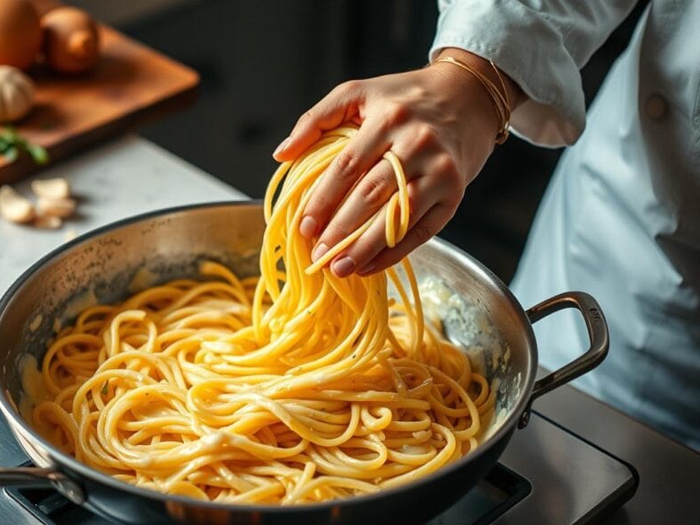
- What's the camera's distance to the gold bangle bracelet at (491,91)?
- The camera is 0.898 m from the gold bangle bracelet at (491,91).
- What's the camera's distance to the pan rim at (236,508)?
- The camera is 0.743 m from the pan rim at (236,508).
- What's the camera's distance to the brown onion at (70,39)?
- The camera is 1.281 m from the brown onion at (70,39).
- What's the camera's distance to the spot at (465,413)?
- The camera is 0.898 m from the spot at (465,413).
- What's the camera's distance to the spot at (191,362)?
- The camera is 0.948 m from the spot at (191,362).
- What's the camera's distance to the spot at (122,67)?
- The camera is 1.339 m from the spot at (122,67).
